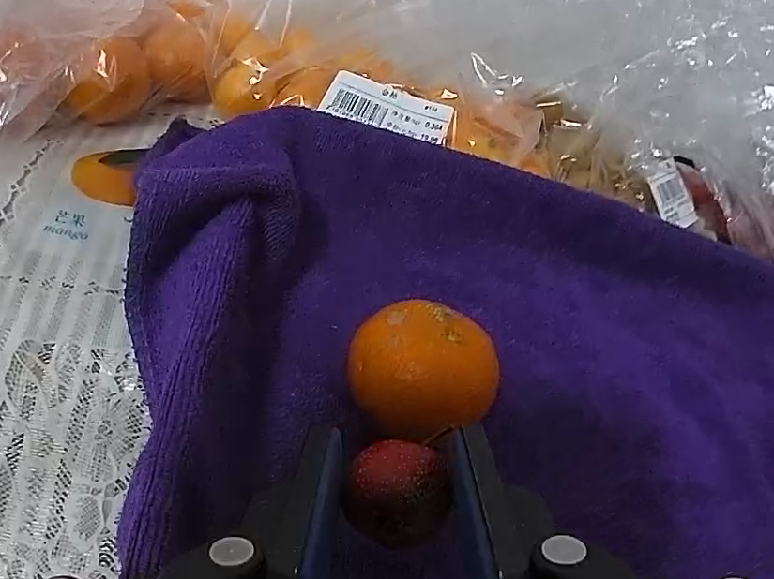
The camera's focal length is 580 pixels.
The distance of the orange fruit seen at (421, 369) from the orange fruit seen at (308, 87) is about 15.7cm.
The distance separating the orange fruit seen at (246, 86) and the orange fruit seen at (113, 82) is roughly 6.0cm.
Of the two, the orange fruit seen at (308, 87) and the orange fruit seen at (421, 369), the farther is the orange fruit seen at (308, 87).
